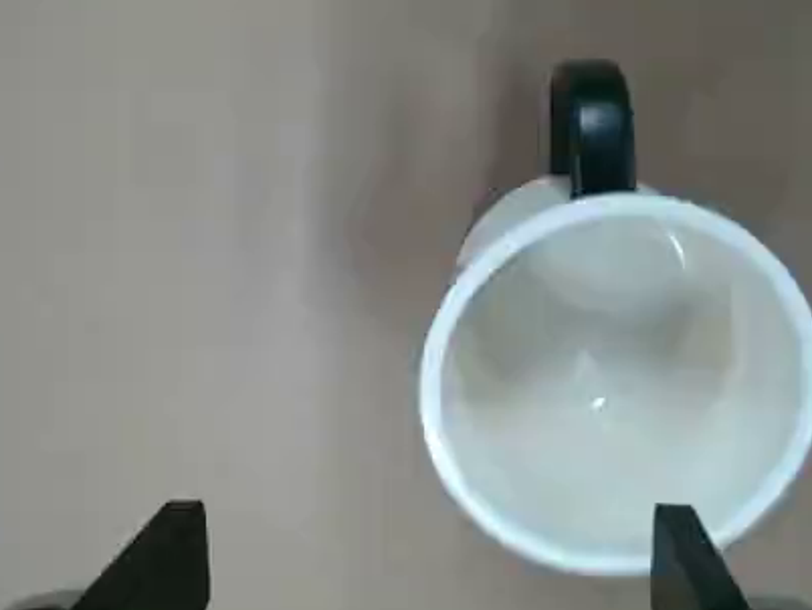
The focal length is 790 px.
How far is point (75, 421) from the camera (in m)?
0.28
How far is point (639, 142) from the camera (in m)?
0.25
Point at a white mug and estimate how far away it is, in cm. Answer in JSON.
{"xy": [623, 352], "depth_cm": 25.5}
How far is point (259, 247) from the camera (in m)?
0.26
